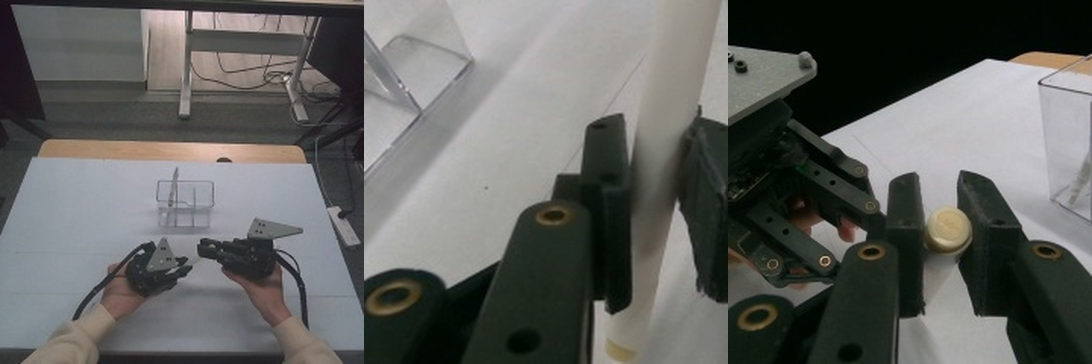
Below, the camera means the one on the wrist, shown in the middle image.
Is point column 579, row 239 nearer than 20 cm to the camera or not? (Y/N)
Y
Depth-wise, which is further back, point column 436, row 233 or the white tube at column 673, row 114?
point column 436, row 233
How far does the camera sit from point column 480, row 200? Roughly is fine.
0.19 m
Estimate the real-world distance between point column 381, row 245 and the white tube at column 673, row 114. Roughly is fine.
0.14 m
